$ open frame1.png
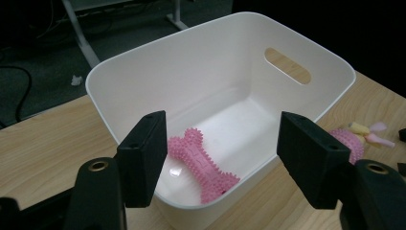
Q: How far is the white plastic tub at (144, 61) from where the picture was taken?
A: 0.245 metres.
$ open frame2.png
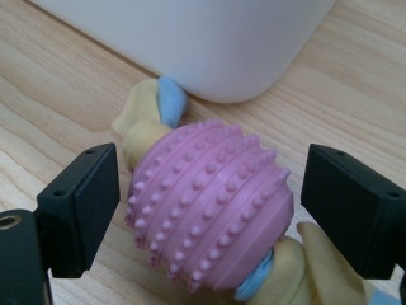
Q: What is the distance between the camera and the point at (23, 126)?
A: 0.138 metres.
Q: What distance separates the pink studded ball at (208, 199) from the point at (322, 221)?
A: 0.044 metres.
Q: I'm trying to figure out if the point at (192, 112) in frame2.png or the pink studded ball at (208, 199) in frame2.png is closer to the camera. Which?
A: The pink studded ball at (208, 199) in frame2.png.
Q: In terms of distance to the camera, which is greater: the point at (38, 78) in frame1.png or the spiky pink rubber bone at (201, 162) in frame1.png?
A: The point at (38, 78) in frame1.png.
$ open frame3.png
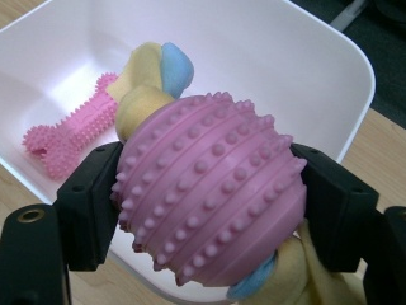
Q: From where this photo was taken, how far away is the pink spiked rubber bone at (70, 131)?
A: 0.243 metres.
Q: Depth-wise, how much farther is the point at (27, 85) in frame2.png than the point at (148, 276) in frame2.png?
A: 0.036 metres.
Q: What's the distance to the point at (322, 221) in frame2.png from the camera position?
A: 0.089 metres.
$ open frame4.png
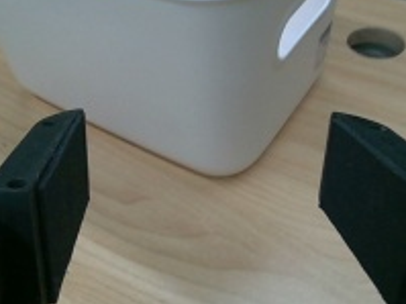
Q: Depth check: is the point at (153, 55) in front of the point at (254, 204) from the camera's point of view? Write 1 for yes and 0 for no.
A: 1
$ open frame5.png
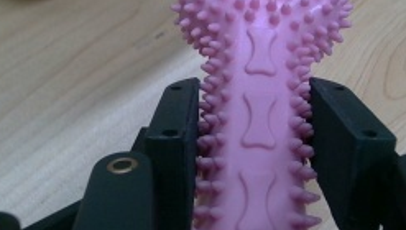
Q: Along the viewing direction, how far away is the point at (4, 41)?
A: 0.179 metres.
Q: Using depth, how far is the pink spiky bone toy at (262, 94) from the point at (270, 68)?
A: 0.007 metres.
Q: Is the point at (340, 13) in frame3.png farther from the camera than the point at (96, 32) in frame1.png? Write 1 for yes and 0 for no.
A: 0
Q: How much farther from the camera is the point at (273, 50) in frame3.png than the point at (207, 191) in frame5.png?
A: 0.135 metres.
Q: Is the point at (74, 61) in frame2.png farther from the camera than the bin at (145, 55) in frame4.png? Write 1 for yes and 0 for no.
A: 0
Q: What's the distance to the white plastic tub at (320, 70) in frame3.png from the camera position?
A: 0.197 metres.
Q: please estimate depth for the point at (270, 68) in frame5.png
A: 0.084 metres.
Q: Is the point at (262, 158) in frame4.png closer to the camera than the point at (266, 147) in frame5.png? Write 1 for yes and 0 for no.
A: 0
